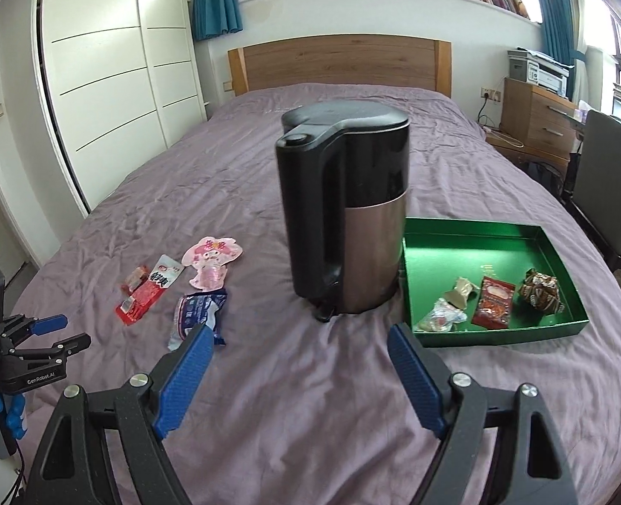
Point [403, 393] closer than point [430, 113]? yes
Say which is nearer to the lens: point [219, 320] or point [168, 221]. point [219, 320]
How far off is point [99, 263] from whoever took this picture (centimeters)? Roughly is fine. 44 cm
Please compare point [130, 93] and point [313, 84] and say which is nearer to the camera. point [130, 93]
